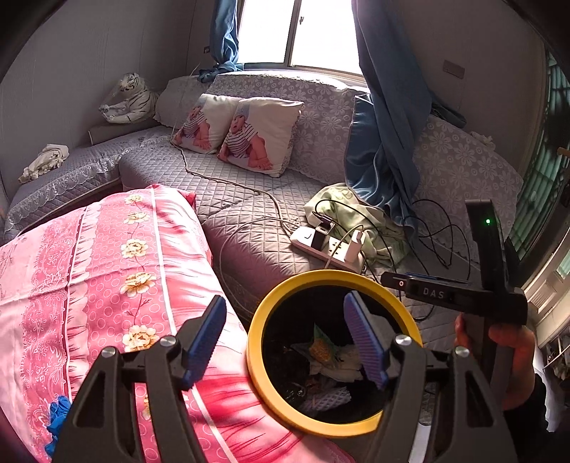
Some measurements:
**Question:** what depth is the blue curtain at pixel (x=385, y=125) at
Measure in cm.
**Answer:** approx. 66.4 cm

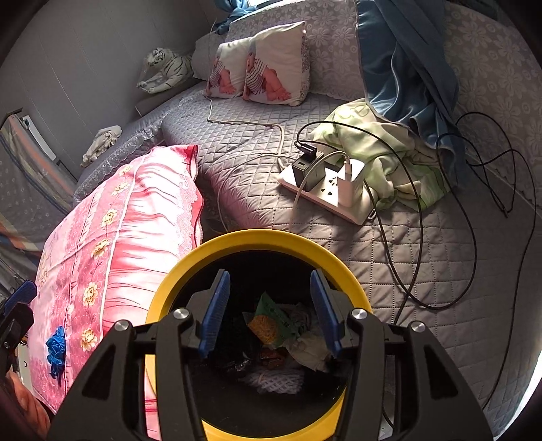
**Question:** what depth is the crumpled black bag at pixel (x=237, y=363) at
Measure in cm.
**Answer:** approx. 30.1 cm

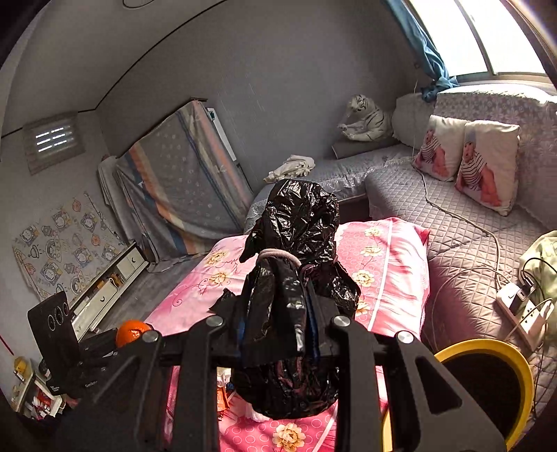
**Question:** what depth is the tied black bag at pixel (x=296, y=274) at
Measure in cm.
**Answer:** approx. 9.8 cm

